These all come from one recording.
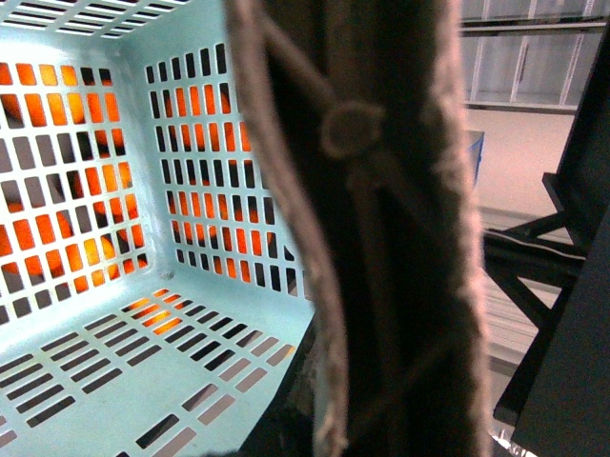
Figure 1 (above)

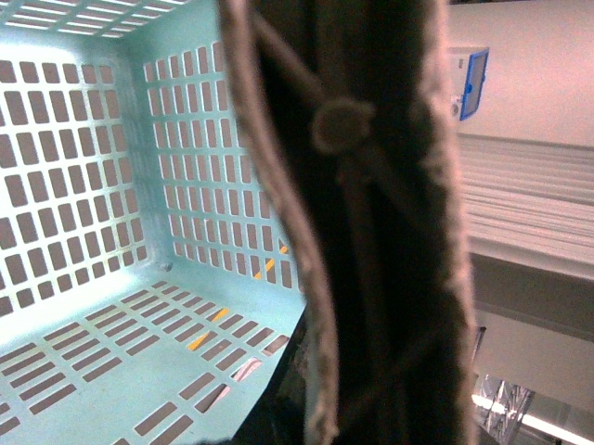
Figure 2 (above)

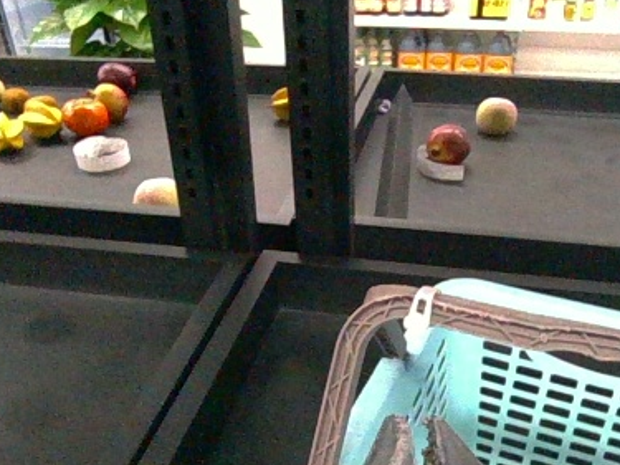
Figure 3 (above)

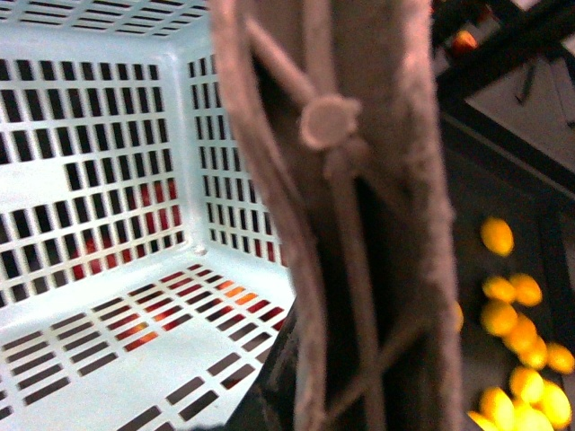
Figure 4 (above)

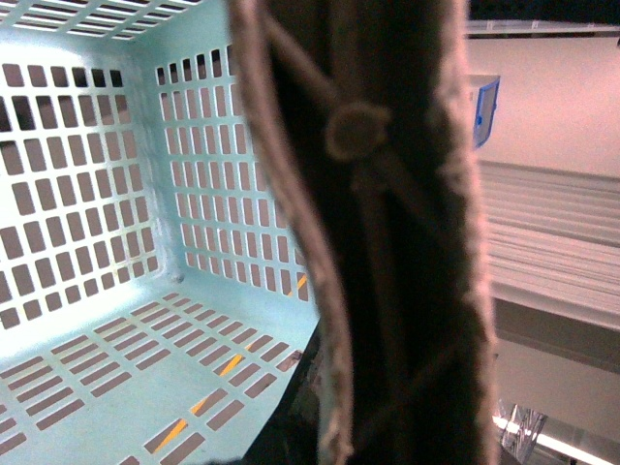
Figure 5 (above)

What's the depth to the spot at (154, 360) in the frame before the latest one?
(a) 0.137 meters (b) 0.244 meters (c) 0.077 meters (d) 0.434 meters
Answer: b
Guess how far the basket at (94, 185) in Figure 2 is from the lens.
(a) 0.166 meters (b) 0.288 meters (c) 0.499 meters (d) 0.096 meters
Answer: b
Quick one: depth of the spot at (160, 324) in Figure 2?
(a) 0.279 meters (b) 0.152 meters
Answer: a
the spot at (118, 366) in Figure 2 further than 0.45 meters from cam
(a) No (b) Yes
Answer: a
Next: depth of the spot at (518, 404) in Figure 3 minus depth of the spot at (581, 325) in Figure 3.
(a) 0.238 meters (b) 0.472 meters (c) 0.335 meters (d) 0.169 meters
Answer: a
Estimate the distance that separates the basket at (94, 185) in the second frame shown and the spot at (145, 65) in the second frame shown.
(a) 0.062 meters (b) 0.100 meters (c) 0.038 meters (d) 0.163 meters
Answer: b
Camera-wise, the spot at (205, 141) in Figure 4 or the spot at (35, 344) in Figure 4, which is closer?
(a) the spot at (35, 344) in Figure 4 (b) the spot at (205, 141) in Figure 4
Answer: a
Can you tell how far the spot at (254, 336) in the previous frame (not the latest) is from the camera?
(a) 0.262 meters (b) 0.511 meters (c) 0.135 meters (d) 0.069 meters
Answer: a
